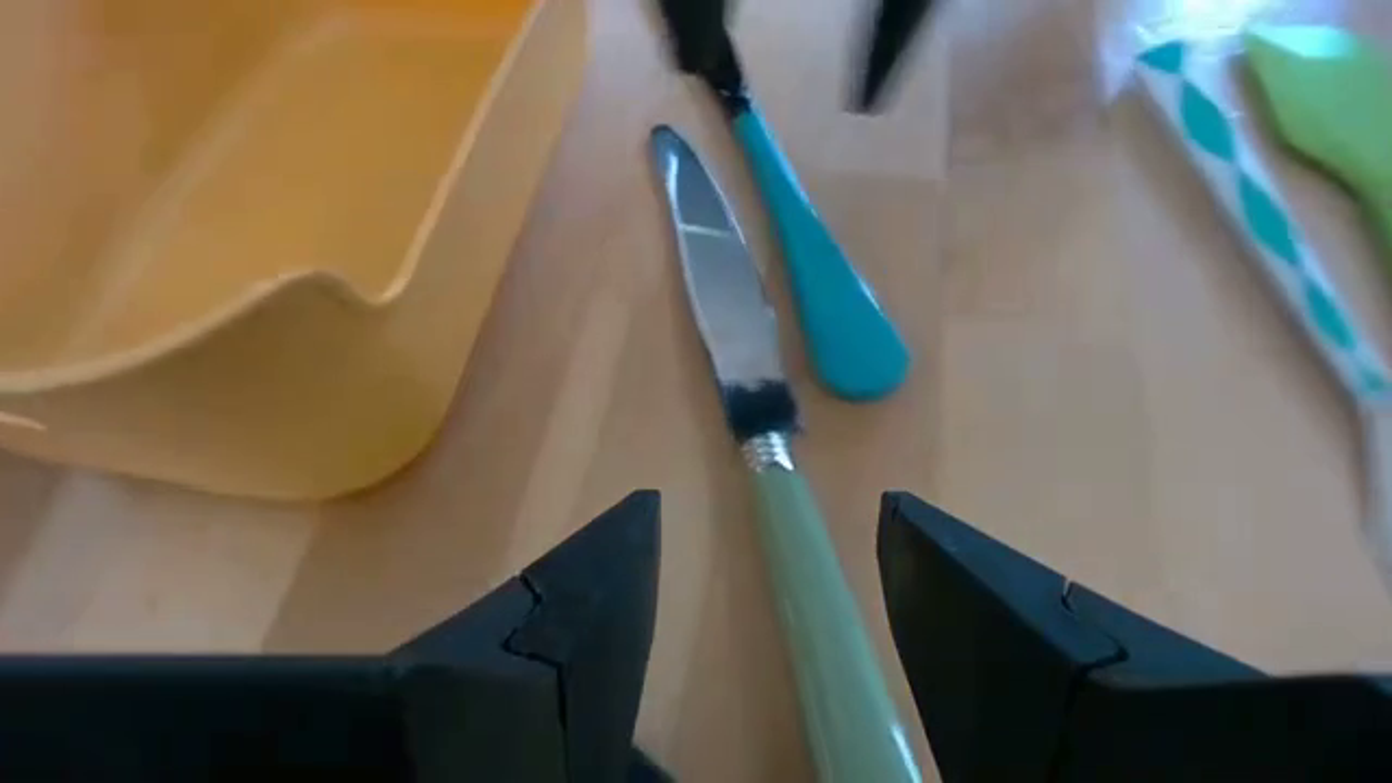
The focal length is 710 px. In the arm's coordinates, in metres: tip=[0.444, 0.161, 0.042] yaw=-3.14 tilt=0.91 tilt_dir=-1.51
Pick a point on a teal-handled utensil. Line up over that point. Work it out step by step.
Teal-handled utensil: at (858, 740)
Where the gripper would land: (767, 605)
Error right in the picture ≈ 0.016 m
Error up in the picture ≈ -0.026 m
Picture right, in the arm's axes = (cos(yaw), sin(yaw)) = (cos(-3.14), sin(-3.14)) = (-1.000, -0.002)
Picture up, in the arm's axes = (-sin(yaw), cos(yaw)) = (0.002, -1.000)
Move = error right × picture right + error up × picture up = 0.016 × (-1.000, -0.002) + (-0.026) × (0.002, -1.000) = (-0.016, 0.026) m
New position = tip + move = (0.444, 0.161) + (-0.016, 0.026) = (0.428, 0.187) m
Distance to move = √((-0.016)² + 0.026²) = 0.031 m
Lined up to begin with (within 0.02 m)? 0.031 ≥ 0.02, so no
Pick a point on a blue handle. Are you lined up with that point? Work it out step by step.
Blue handle: at (858, 349)
Where the gripper would land: (767, 605)
Error right in the picture ≈ 0.026 m
Error up in the picture ≈ 0.062 m
Picture right, in the arm's axes = (cos(yaw), sin(yaw)) = (cos(-3.14), sin(-3.14)) = (-1.000, -0.002)
Picture up, in the arm's axes = (-sin(yaw), cos(yaw)) = (0.002, -1.000)
Move = error right × picture right + error up × picture up = 0.026 × (-1.000, -0.002) + 0.062 × (0.002, -1.000) = (-0.026, -0.062) m
New position = tip + move = (0.444, 0.161) + (-0.026, -0.062) = (0.418, 0.099) m
Distance to move = √((-0.026)² + (-0.062)²) = 0.067 m
Lined up (within 0.02 m)? 0.067 ≥ 0.02, so no
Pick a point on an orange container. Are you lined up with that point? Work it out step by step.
Orange container: at (272, 153)
Where the gripper would land: (767, 605)
Error right in the picture ≈ -0.154 m
Error up in the picture ≈ 0.147 m
Picture right, in the arm's axes = (cos(yaw), sin(yaw)) = (cos(-3.14), sin(-3.14)) = (-1.000, -0.002)
Picture up, in the arm's axes = (-sin(yaw), cos(yaw)) = (0.002, -1.000)
Move = error right × picture right + error up × picture up = -0.154 × (-1.000, -0.002) + 0.147 × (0.002, -1.000) = (0.154, -0.147) m
New position = tip + move = (0.444, 0.161) + (0.154, -0.147) = (0.598, 0.014) m
Distance to move = √(0.154² + (-0.147)²) = 0.213 m
Lined up (within 0.02 m)? 0.213 ≥ 0.02, so no
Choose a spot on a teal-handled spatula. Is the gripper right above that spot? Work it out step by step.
Teal-handled spatula: at (1321, 72)
Where the gripper would land: (767, 605)
Error right in the picture ≈ 0.173 m
Error up in the picture ≈ 0.152 m
Picture right, in the arm's axes = (cos(yaw), sin(yaw)) = (cos(-3.14), sin(-3.14)) = (-1.000, -0.002)
Picture up, in the arm's axes = (-sin(yaw), cos(yaw)) = (0.002, -1.000)
Move = error right × picture right + error up × picture up = 0.173 × (-1.000, -0.002) + 0.152 × (0.002, -1.000) = (-0.173, -0.152) m
New position = tip + move = (0.444, 0.161) + (-0.173, -0.152) = (0.271, 0.009) m
Distance to move = √((-0.173)² + (-0.152)²) = 0.230 m
Lined up (within 0.02 m)? 0.230 ≥ 0.02, so no
